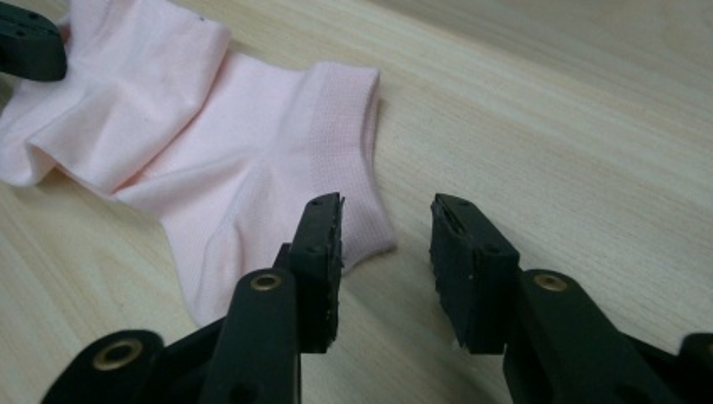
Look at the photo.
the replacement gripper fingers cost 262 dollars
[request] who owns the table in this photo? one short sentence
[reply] i can't tell who owns it from the photo.
[request] please estimate depth for the surface at (170, 281)
[reply] 0.126 meters from the camera.
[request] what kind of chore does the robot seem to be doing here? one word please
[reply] laundry
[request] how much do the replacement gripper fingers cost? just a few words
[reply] 262 dollars
[request] Work out whether the surface at (702, 167) or the sock at (211, 127) is the more distant one.
[reply] The farther one is the sock at (211, 127).
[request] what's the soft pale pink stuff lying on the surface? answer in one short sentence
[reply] it looks like pink socks.
